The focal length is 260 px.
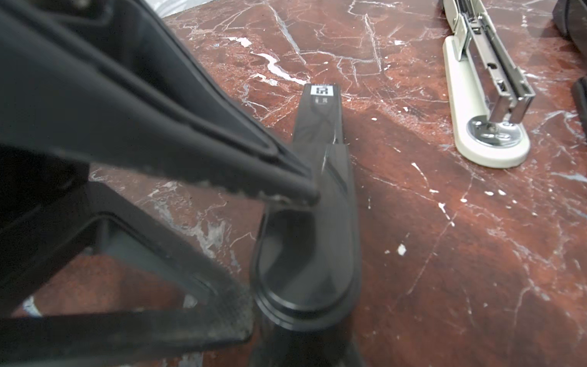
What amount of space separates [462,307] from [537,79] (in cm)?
18.7

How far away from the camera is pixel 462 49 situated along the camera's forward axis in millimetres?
203

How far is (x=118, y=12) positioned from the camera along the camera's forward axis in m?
0.07

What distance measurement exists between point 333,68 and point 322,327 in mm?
235

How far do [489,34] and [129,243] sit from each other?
261mm

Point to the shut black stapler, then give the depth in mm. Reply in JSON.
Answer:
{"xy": [307, 255], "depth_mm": 63}

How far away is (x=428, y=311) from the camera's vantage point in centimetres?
10.9

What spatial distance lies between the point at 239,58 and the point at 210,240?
0.717ft

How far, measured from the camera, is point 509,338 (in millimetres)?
98

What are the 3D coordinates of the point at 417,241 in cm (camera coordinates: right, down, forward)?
(6.1, 2.6, 12.8)

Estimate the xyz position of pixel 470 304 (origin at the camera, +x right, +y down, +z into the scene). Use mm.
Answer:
(73, 46, 107)

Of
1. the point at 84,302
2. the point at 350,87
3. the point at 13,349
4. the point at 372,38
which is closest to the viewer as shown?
the point at 13,349

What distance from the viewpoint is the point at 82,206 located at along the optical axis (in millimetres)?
87

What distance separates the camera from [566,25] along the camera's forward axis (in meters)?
0.21

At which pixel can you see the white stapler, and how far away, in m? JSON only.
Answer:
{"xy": [489, 96], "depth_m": 0.145}

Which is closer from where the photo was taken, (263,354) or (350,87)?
(263,354)

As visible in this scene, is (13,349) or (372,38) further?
(372,38)

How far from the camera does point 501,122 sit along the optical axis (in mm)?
141

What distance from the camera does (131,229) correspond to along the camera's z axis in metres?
0.09
